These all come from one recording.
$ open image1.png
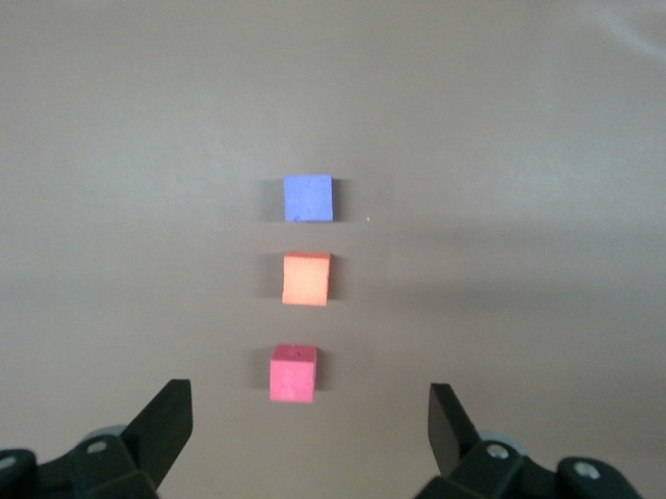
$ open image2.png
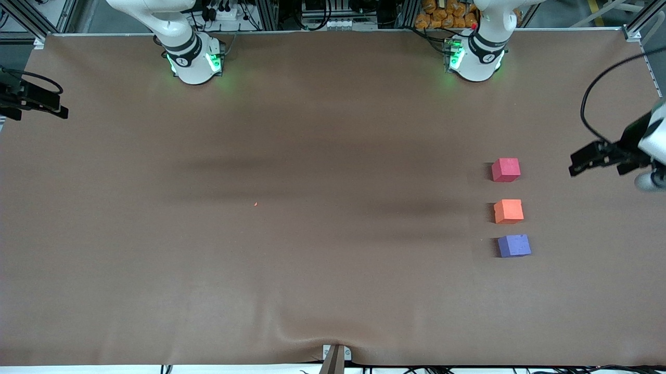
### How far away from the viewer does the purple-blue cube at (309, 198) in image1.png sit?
52.1 cm.

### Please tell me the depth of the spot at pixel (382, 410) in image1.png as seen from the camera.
I'd say 62.0 cm.

